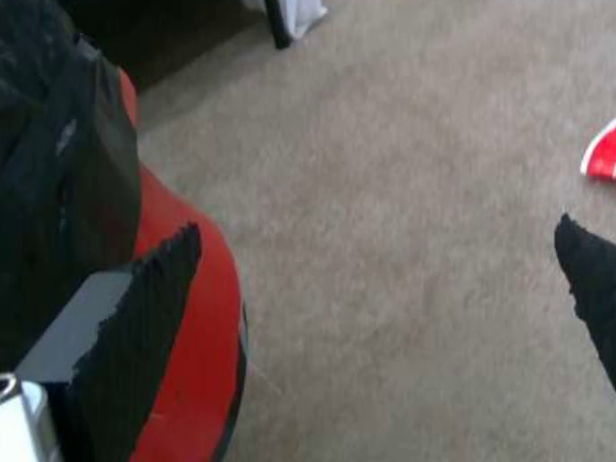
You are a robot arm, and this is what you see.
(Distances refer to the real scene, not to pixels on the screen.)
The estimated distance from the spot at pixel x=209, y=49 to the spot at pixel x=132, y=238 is 0.724 meters.
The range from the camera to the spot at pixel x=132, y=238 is 0.213 meters.
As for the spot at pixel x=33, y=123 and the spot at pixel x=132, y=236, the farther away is the spot at pixel x=132, y=236.
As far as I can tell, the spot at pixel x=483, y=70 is 0.612 meters from the camera.
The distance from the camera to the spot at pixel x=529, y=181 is 0.476 meters.
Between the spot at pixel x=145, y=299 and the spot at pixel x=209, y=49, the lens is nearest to the spot at pixel x=145, y=299.
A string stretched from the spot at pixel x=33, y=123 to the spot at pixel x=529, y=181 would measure 0.468 meters.
